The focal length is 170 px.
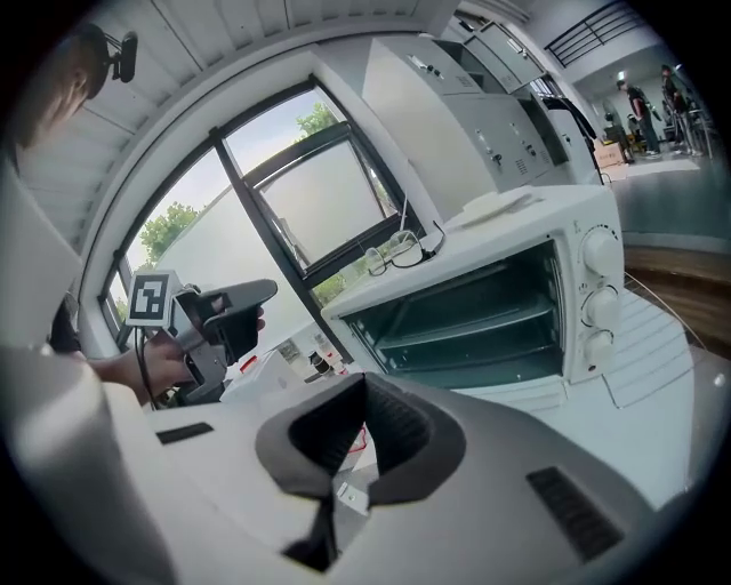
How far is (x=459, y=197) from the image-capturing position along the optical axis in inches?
26.26

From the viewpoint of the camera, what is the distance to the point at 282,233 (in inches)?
45.53

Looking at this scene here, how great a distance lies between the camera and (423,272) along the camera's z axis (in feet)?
0.594

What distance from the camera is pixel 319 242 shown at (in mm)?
1304

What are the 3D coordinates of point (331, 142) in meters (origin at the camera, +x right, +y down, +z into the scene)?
(-0.234, -1.059, 1.010)

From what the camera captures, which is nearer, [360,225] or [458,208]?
[458,208]

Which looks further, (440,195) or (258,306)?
(440,195)

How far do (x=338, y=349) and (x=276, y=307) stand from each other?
20.89 inches

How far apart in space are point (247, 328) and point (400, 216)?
3.792 ft

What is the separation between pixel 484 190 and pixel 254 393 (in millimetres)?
1253

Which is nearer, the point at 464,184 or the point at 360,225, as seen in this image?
the point at 464,184

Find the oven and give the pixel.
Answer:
(503, 286)

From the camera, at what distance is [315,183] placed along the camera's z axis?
1139mm

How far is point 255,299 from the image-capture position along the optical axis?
0.656ft

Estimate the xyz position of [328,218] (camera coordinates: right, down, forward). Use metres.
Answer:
(-0.277, -0.543, 1.262)

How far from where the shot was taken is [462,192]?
0.637 meters

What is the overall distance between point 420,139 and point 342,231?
2.813 feet

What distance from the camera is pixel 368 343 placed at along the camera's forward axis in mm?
332
